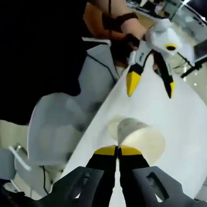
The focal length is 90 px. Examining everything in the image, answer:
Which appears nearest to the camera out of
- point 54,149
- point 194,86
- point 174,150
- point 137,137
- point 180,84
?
point 137,137

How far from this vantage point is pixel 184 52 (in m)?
0.316

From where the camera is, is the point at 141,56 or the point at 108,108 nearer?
the point at 141,56

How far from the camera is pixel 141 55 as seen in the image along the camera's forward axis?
0.165 m

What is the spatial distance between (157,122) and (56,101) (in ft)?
1.259

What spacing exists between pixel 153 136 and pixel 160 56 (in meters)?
0.216

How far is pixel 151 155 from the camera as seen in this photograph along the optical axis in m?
0.098

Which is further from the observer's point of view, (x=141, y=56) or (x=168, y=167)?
(x=168, y=167)

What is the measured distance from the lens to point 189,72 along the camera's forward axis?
44.0 cm

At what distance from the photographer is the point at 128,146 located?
9.7cm

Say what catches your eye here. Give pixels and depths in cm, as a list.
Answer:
- table [189,116]: 35.2 cm
- held cup [140,138]: 9.8 cm

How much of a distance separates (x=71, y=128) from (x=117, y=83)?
256 mm

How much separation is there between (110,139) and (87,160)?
4.70 inches

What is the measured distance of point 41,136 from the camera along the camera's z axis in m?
0.203

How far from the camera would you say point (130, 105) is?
0.352 m

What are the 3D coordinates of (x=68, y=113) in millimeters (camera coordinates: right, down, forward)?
(-111, 31, 277)

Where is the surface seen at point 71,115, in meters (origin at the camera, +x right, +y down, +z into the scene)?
(-0.105, 0.040, 0.289)

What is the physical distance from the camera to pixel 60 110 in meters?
0.248
